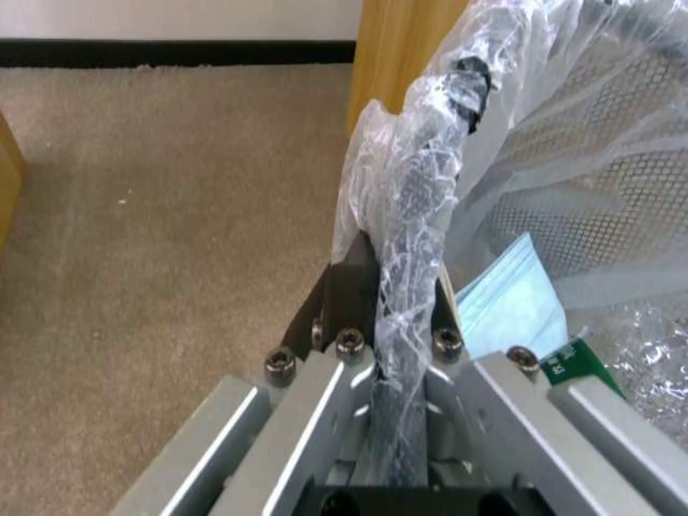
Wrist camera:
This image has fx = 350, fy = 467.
The spot at (452,357) from the spot at (51,198), distance (meters)? -> Approximately 0.741 metres.
I'm trying to figure out if the spot at (313,110) or the spot at (51,198) is closer to the camera. Which? -> The spot at (51,198).
Which has the larger depth value, the spot at (296,72) or the spot at (77,361)? -> The spot at (296,72).
Does the camera see the spot at (452,357) at a greater distance than the spot at (179,27)? Return a boolean. -> False
what depth is the spot at (259,93) at
In meters, please. -> Approximately 0.863 metres.
How much is the distance from the spot at (259,93) to the spot at (296,72) (meters)? -> Approximately 0.136 metres.
